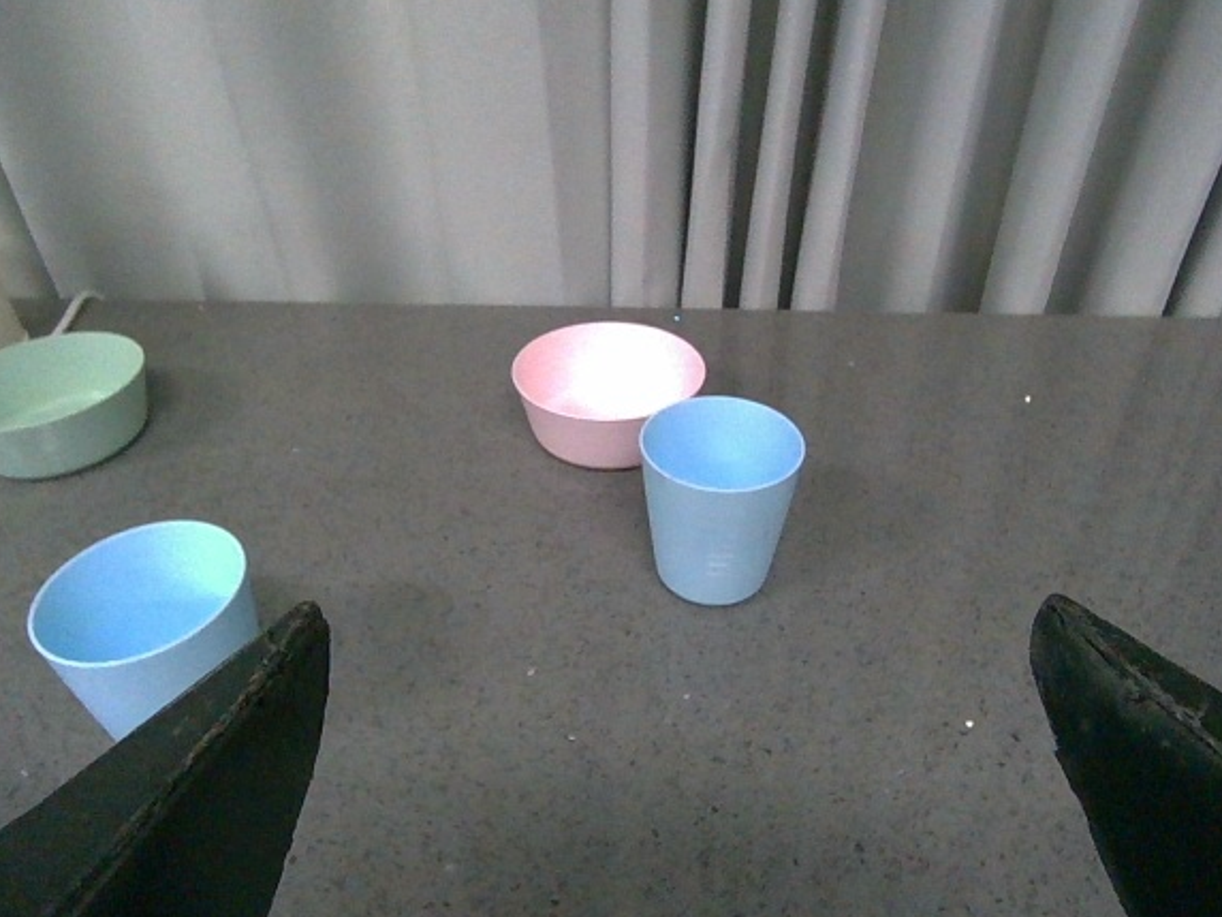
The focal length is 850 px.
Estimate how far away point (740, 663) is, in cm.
38.7
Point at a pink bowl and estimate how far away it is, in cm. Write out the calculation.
Pixel: (590, 379)
Edges: (522, 395), (688, 395)
Span in pixels = 688 − 522 = 166 px
Actual span ≈ 10.5 cm
Distance from the camera = focal length × actual span / span in pixels = 850 × 10.5 / 166 = 53.8 cm
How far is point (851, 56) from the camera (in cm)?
57.2
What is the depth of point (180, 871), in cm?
7.0
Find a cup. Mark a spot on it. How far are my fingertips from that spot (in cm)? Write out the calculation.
Where the fingertips would meet: at (674, 622), depth ≈ 10.0 cm
Cup: at (723, 454), depth ≈ 43.6 cm
Ahead = object depth − fingertip depth = 43.6 − 10.0 = 33.6 cm
Right of the fingertips ≈ 5.1 cm
Down from the fingertips ≈ -1.1 cm
Straight-line distance = √(ahead² + right² + down²) = √(33.6² + 5.1² + (-1.1)²) = 34.0 cm
